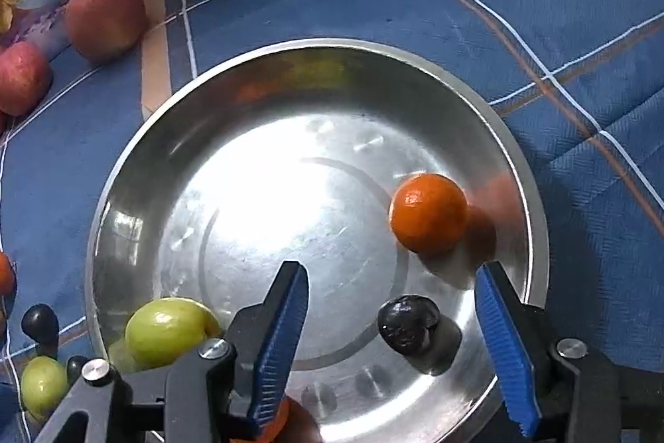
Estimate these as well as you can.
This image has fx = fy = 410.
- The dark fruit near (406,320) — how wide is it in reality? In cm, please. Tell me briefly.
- The dark fruit near (406,320) measures 2.4cm across.
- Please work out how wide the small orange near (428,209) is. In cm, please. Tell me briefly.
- The breadth of the small orange near (428,209) is about 3.3cm.
